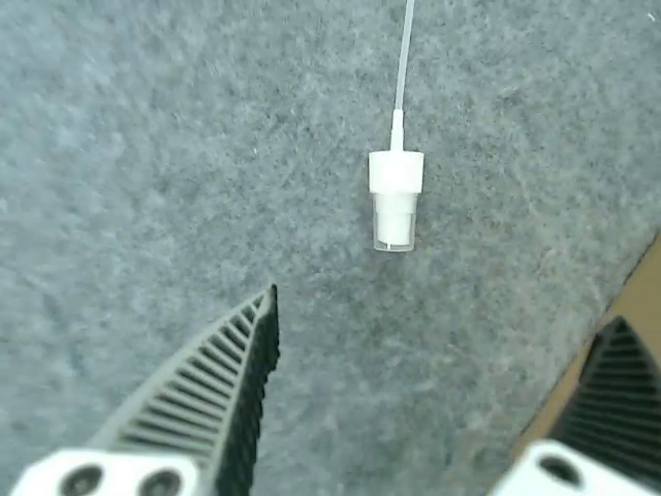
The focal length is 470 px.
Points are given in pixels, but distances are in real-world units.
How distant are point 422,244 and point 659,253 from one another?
0.130 meters

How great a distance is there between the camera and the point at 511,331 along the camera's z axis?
230 mm

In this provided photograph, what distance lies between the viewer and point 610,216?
24.6 centimetres

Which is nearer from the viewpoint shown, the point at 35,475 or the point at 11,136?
the point at 35,475

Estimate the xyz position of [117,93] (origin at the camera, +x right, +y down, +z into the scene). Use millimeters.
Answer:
(-86, -64, 190)

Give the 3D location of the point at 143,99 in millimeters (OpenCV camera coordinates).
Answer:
(-77, -62, 192)

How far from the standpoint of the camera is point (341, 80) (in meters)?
0.212

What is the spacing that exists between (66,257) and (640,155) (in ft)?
0.935

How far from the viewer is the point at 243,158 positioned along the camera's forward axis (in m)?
0.201

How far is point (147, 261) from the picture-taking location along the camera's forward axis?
191mm

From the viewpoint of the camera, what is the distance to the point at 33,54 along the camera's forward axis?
0.183 meters

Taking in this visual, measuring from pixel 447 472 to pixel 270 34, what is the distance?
0.215 meters

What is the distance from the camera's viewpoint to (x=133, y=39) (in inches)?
7.54

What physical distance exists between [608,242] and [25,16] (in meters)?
0.287

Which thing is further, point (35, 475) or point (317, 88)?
point (317, 88)

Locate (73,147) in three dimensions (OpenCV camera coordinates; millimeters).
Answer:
(-101, -41, 186)

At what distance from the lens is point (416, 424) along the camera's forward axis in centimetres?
21.7

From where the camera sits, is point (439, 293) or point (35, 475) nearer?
point (35, 475)

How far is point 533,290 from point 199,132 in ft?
0.575

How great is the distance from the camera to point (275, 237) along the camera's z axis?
204mm

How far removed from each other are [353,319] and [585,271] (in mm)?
126
